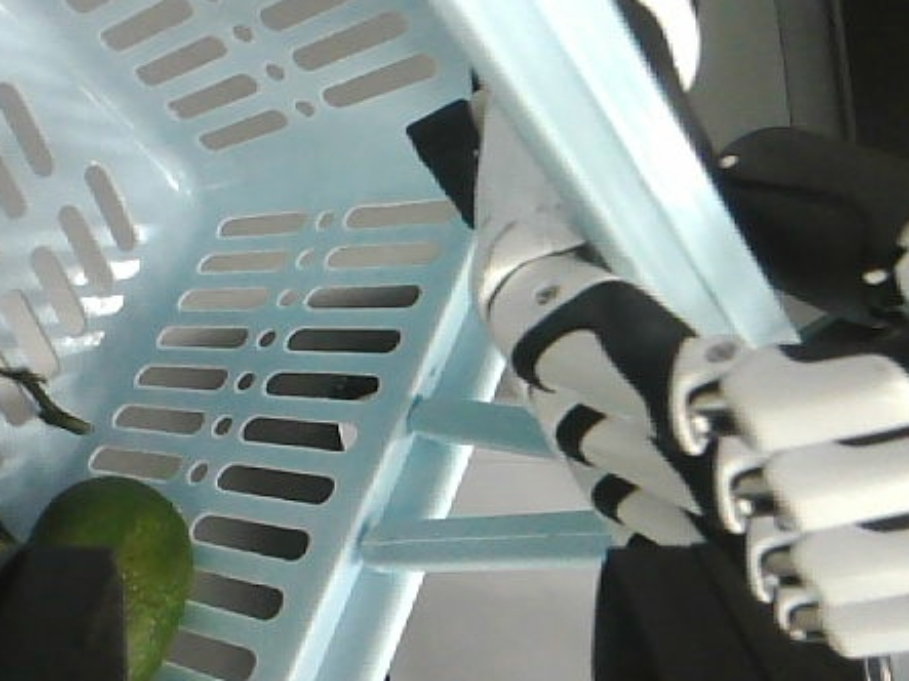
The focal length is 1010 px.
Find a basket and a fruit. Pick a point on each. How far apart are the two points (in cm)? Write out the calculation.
Basket: at (156, 95), depth ≈ 40.0 cm
Fruit: at (124, 515), depth ≈ 33.7 cm
Difference across the image ≈ 15.5 cm
Depth difference = 40.0 − 33.7 = 6.3 cm
Straight-line distance = √(difference across the image² + depth difference²) = √(15.5² + 6.3²) = 16.7 cm
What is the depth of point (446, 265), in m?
0.355
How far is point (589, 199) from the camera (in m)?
0.191
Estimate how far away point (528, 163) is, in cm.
22.9
